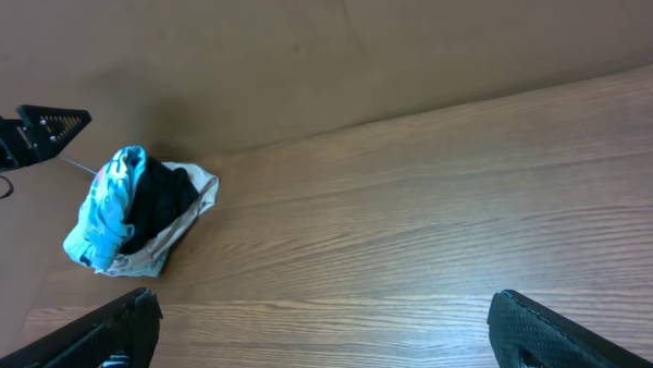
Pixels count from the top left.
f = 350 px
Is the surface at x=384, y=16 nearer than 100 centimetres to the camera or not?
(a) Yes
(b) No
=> (a)
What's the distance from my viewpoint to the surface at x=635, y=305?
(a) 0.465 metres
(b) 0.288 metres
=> (a)
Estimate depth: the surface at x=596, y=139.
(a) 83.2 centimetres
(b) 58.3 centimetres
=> (b)
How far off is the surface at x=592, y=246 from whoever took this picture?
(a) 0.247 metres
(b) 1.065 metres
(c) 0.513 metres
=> (c)
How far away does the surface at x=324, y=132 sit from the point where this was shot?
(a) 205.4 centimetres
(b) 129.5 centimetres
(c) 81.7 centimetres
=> (c)
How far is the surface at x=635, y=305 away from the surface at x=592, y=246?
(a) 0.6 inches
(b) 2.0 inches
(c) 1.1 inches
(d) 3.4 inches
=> (d)
